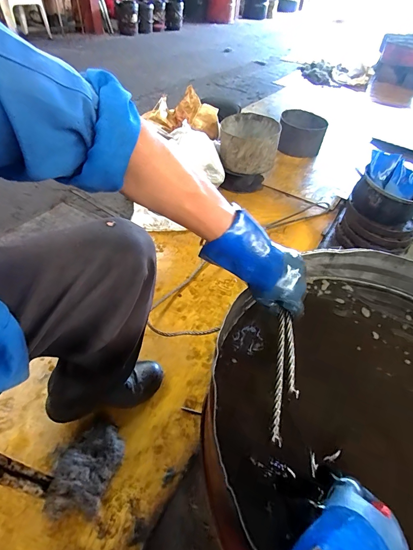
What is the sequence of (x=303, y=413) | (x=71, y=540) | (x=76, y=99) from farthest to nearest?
1. (x=71, y=540)
2. (x=303, y=413)
3. (x=76, y=99)

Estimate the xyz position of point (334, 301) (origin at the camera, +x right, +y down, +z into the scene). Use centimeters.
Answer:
(26.8, 4.9, 65.4)

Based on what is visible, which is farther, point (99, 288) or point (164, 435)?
point (164, 435)

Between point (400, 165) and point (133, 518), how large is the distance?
128.2cm

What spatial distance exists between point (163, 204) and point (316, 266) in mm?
419

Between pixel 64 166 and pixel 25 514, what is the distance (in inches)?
29.02

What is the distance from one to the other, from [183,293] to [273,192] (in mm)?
804

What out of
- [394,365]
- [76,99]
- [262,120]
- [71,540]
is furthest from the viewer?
[262,120]

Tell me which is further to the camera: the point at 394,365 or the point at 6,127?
the point at 394,365

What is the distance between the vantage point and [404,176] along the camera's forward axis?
1.061m

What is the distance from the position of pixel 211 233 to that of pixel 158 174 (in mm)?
112

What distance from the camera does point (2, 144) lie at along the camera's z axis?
0.820ft

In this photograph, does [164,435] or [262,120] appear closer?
[164,435]

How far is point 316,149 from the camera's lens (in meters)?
1.685

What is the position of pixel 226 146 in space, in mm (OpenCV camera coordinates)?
(93, -605, 1368)

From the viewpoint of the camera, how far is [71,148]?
298 mm

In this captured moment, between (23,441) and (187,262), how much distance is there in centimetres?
66.9

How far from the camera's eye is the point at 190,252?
118.2 centimetres

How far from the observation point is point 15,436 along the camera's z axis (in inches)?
30.17

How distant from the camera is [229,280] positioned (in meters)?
1.112

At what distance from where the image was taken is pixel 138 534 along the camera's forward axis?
678mm

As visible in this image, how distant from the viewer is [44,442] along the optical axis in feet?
2.508

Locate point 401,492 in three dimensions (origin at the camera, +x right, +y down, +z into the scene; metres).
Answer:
(0.256, 0.281, 0.444)
